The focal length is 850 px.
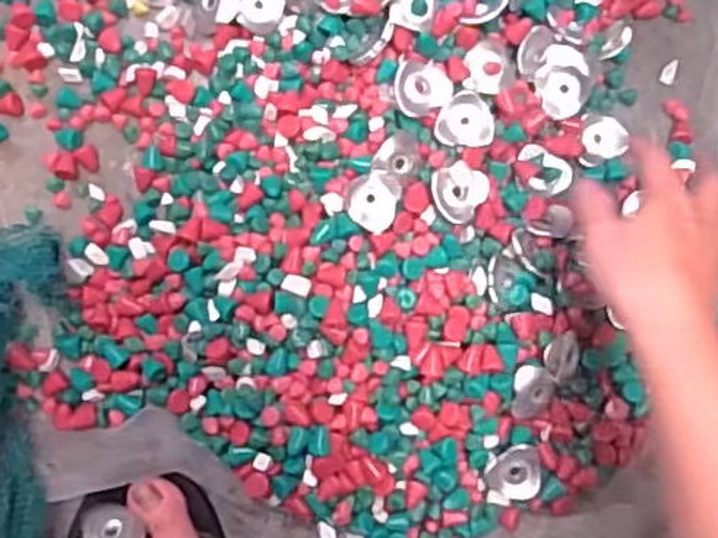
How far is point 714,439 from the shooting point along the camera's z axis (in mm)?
363

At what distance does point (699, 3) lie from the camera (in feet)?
1.90

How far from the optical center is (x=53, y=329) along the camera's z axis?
531mm

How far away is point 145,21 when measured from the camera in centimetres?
54.8

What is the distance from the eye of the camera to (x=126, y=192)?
54.9 centimetres

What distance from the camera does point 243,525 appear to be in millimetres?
525

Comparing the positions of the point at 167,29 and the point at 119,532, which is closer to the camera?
the point at 119,532

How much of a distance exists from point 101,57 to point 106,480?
26.1 centimetres

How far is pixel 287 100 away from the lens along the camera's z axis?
0.55 meters

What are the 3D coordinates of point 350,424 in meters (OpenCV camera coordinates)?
(-0.005, 0.093, 0.513)

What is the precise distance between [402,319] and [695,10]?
0.985 feet

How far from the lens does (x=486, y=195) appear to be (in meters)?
0.52

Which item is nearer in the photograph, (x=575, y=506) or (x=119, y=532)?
(x=119, y=532)

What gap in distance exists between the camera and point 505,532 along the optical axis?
54.2 centimetres

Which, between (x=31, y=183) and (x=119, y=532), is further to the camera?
(x=31, y=183)

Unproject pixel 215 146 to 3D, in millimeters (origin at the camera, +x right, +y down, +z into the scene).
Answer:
(-90, -77, 536)

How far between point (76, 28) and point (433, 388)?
0.32 meters

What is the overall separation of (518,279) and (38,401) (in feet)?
1.00

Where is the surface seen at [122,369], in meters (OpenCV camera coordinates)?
(-0.143, 0.060, 0.522)

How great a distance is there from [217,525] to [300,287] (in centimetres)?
16.0

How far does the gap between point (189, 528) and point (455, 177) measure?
264 mm
